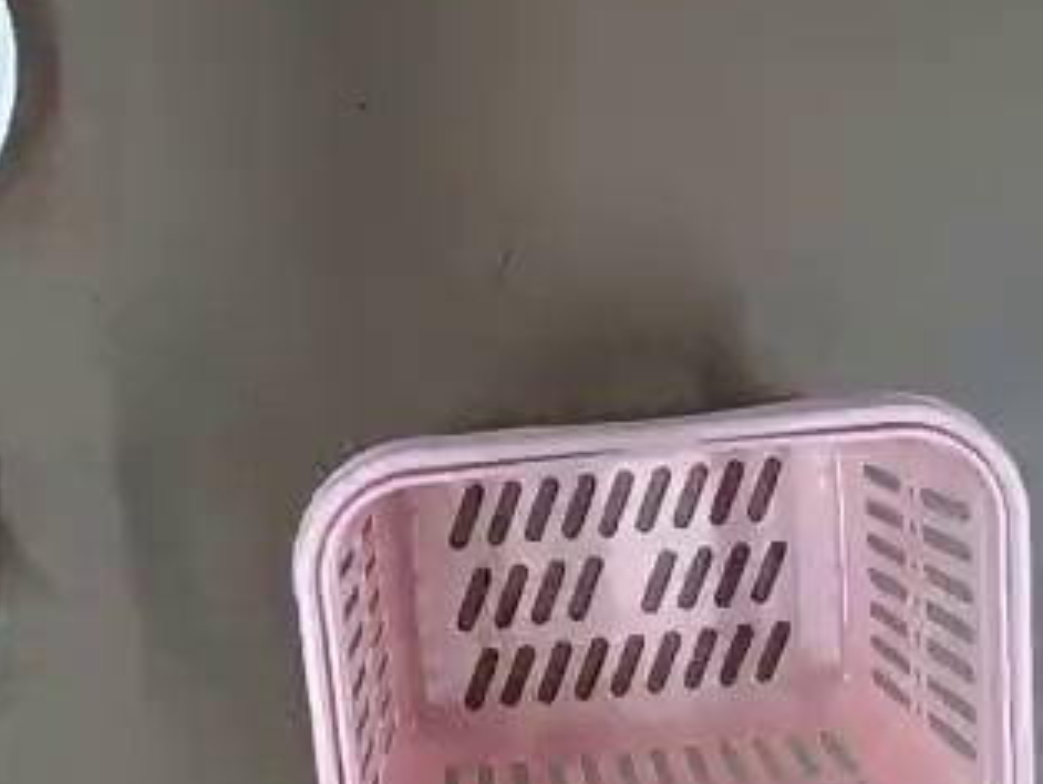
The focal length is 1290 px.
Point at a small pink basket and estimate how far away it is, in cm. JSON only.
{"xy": [639, 669], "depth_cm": 64.3}
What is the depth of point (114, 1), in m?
0.592
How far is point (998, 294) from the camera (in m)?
0.617
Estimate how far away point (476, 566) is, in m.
0.634
